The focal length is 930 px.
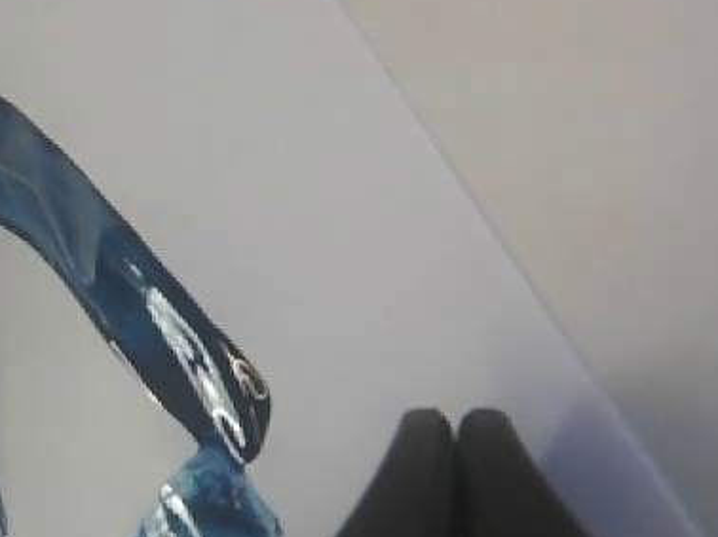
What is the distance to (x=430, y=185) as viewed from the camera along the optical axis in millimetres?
140

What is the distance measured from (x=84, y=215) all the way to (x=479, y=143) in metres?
0.111

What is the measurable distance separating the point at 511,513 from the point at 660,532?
0.120ft

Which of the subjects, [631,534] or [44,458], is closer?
[631,534]

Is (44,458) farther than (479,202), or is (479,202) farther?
(44,458)

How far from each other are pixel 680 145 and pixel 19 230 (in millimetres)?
178

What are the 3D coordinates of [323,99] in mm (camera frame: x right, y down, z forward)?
(-6, -28, 156)

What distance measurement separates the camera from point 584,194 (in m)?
0.121

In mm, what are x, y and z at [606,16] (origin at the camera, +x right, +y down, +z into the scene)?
(31, -32, 116)

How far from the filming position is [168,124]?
0.190 meters

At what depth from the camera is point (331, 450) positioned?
0.161 m

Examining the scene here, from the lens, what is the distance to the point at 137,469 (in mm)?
207

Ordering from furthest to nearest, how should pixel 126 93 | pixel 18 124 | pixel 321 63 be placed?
pixel 18 124, pixel 126 93, pixel 321 63

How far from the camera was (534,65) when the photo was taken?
125 millimetres

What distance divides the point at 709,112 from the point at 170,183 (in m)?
0.115

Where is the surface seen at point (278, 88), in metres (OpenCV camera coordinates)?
(-0.014, -0.032, 0.164)

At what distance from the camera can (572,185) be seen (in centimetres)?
12.2

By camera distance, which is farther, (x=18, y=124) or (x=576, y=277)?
(x=18, y=124)

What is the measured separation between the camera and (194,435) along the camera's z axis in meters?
0.189

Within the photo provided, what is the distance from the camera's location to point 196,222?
18.6 cm

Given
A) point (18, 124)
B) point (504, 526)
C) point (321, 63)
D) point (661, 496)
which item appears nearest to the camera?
point (504, 526)
